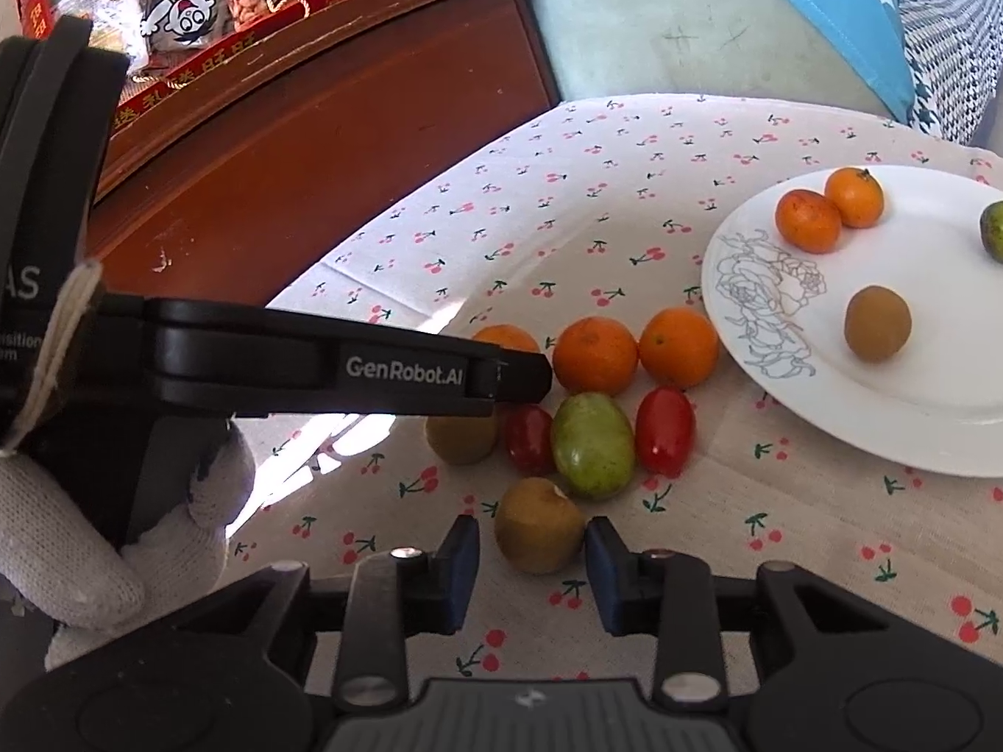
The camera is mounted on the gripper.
<question>Which half, bottom or top, does the dark wooden cabinet at pixel <315, 149> occupy after the frame is given a three-quarter turn anticlockwise?</question>
<answer>Top</answer>
<question>Which half of the photo could you skip when looking for the part of the dark wooden cabinet at pixel <315, 149>, left or right?</question>
<answer>Right</answer>
